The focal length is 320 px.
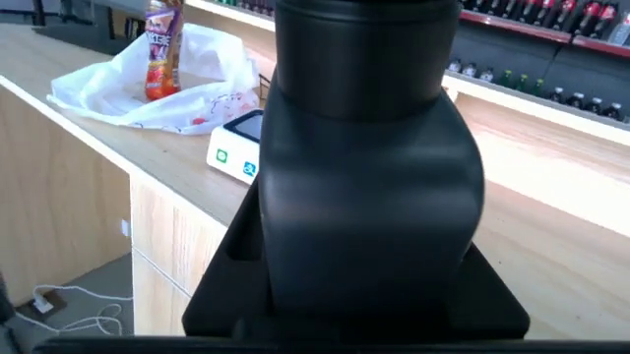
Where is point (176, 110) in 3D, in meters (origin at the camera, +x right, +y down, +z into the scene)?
(-0.225, -0.109, 0.528)

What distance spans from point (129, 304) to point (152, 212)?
3.627ft

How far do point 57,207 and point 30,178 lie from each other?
0.148 metres

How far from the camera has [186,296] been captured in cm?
45.8

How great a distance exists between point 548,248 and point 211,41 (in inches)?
28.56

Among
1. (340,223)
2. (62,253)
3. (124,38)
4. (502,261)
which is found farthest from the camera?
(62,253)

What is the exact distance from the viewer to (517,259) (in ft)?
1.439

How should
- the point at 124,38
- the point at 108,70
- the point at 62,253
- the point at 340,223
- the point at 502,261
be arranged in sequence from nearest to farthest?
the point at 340,223 < the point at 502,261 < the point at 108,70 < the point at 124,38 < the point at 62,253

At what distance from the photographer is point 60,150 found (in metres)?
1.077

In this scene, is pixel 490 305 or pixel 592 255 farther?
pixel 592 255

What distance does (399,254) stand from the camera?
0.198 ft

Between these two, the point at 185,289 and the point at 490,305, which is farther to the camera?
the point at 185,289

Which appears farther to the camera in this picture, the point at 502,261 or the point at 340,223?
the point at 502,261

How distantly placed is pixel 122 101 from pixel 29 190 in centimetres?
76.4

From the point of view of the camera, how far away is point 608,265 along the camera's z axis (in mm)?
473

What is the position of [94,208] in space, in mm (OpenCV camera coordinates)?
(-855, 123, 1258)

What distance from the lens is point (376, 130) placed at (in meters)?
0.059

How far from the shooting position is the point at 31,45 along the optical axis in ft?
2.601

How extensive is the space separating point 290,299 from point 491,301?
0.045m

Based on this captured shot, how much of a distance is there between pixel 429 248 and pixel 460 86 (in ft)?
1.868

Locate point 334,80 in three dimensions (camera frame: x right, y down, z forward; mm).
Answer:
(3, -17, 57)

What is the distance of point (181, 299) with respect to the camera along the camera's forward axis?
470 mm

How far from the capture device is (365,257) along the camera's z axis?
0.060 m
